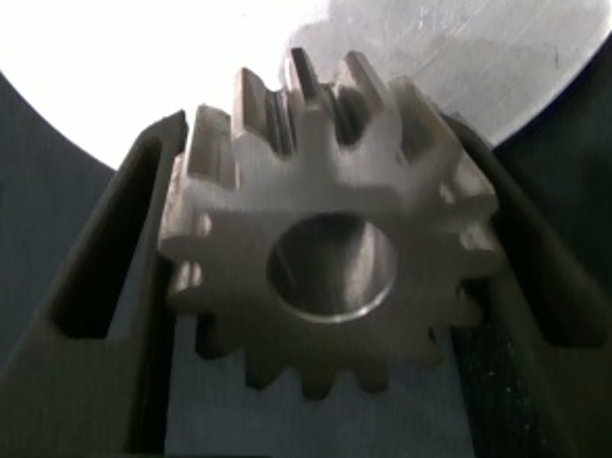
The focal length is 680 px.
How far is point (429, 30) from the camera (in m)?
0.12
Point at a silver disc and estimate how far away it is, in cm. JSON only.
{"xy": [479, 1], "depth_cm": 11.5}
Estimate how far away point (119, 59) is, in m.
0.13
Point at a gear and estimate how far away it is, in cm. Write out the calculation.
Location: (325, 240)
Edges: (203, 315), (452, 134)
Size in pixels = √((452 − 203)² + (315 − 134)²) = 308 px
Physical size ≈ 3.8 cm
Depth = focal length × physical size ÷ size in pixels = 680 × 3.8 ÷ 308 = 8.4 cm
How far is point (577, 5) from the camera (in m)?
0.11
